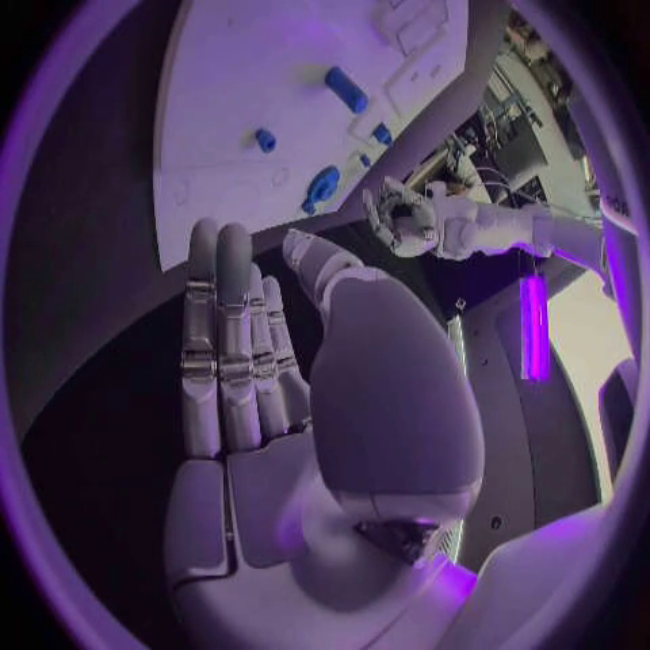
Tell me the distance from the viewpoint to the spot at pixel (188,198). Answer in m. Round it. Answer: Its depth is about 0.12 m.
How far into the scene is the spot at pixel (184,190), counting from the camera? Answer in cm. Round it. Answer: I'd say 11 cm.
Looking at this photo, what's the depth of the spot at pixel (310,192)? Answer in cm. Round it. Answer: About 26 cm.
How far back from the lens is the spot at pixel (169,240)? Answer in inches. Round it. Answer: Depth: 5 in.
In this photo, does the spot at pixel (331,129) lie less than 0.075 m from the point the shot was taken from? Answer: no
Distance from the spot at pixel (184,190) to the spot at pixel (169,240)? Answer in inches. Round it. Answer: Looks like 2 in.
